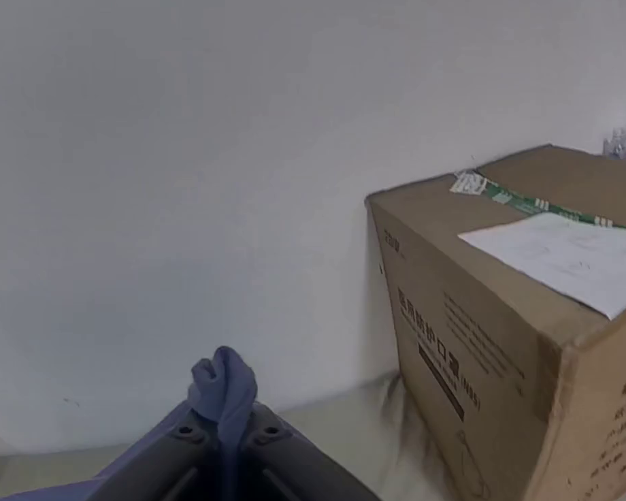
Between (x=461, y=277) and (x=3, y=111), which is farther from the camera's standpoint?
(x=3, y=111)

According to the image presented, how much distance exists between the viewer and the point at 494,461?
1.615ft

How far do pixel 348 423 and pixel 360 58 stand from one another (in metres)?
0.85

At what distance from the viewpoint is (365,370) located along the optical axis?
3.411 ft

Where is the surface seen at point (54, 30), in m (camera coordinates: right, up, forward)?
(-0.534, 0.491, 0.619)

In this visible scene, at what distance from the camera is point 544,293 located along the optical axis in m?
0.39

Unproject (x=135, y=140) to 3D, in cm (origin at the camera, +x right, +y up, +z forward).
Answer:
(-37.0, 23.8, 74.2)

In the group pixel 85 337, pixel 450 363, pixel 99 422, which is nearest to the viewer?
pixel 450 363

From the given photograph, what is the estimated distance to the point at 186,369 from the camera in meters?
0.94

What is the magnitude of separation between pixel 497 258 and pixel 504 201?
0.705 feet

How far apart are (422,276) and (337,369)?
18.15 inches

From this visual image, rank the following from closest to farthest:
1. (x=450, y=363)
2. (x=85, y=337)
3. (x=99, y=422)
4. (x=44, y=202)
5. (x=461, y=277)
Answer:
(x=461, y=277)
(x=450, y=363)
(x=44, y=202)
(x=85, y=337)
(x=99, y=422)

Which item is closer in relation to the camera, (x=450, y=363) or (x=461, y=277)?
(x=461, y=277)

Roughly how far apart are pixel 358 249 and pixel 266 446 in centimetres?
85.1

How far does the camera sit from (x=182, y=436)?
0.275 feet

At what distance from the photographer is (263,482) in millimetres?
75

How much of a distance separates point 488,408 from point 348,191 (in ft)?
1.78

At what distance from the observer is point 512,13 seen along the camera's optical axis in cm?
79.1

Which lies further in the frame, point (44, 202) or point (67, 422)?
point (67, 422)

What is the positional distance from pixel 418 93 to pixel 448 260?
1.528ft

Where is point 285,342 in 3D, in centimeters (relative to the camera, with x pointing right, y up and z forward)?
(-6.5, -23.2, 96.5)

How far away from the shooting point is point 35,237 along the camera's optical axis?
29.67 inches

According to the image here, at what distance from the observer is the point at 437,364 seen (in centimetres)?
69.4
